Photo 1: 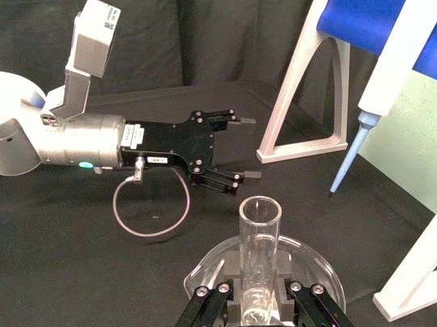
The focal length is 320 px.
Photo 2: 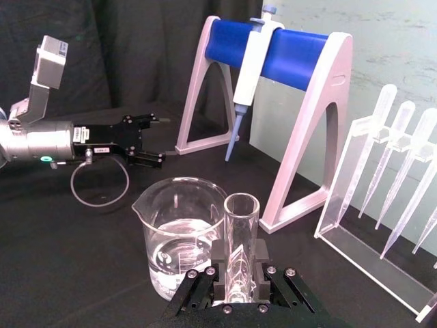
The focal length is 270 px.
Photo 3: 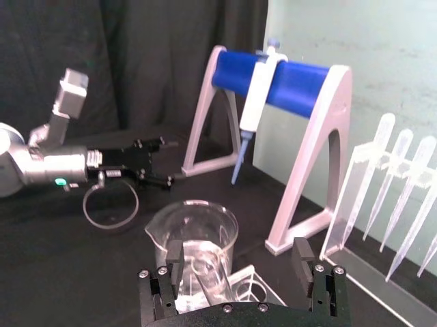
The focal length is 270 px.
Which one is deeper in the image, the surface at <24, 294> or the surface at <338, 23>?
The surface at <338, 23>
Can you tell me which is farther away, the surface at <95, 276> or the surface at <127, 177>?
The surface at <127, 177>
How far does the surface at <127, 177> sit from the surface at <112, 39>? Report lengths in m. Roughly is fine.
Approx. 0.49 metres
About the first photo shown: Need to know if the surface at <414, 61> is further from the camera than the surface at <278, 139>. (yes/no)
No
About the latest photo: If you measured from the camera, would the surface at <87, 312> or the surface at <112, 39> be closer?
The surface at <87, 312>
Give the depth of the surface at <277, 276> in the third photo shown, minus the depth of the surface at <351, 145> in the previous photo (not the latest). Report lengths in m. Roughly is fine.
0.07 metres
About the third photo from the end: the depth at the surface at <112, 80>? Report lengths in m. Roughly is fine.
Approx. 0.71 metres
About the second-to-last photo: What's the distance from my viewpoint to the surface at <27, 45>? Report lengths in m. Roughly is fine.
Approx. 0.63 metres
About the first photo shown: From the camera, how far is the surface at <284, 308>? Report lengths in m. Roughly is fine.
Approx. 0.14 metres
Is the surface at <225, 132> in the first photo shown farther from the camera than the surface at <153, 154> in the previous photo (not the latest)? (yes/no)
Yes
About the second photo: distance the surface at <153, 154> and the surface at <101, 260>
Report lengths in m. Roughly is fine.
Approx. 0.16 metres
